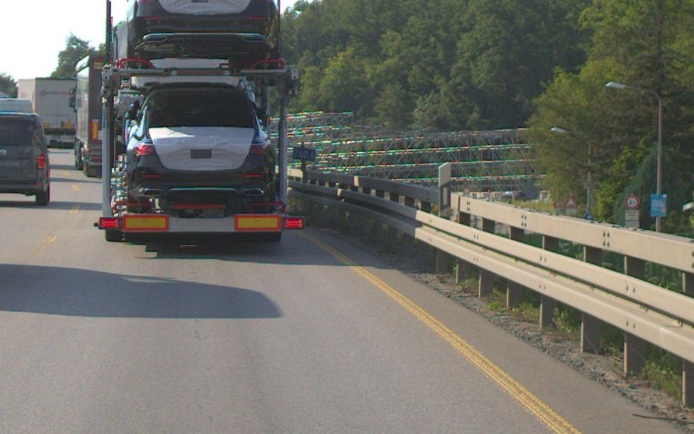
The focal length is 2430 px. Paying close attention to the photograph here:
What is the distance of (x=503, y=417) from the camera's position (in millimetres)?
12925

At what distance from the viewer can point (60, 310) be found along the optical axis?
20008 mm

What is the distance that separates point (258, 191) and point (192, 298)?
7651 millimetres

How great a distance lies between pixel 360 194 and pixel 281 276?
1346 centimetres

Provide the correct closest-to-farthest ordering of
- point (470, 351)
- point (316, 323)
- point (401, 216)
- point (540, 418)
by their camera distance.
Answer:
point (540, 418) → point (470, 351) → point (316, 323) → point (401, 216)

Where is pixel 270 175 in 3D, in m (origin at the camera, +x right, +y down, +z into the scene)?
(-0.92, -0.49, 29.31)

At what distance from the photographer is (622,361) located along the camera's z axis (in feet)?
54.1

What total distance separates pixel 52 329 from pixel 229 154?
36.5 ft

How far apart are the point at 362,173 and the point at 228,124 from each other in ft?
38.1

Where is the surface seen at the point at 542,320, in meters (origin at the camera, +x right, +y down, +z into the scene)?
(1.60, 0.84, 20.00)

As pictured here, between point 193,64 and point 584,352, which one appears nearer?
point 584,352

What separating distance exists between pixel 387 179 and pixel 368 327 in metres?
17.3

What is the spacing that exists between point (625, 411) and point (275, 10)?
1649 centimetres

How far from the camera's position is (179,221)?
29.4 m

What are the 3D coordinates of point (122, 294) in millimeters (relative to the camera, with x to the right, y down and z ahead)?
(-2048, 706, 22153)

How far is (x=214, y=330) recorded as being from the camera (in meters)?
18.4

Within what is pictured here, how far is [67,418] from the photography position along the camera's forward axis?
12.7 meters

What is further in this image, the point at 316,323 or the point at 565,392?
the point at 316,323

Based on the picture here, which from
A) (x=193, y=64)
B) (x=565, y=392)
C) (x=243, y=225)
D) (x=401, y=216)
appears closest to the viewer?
(x=565, y=392)

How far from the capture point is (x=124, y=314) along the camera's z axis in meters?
19.9

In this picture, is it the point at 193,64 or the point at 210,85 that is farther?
the point at 193,64

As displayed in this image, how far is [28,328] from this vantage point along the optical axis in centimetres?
1830

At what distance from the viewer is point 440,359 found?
16239 mm
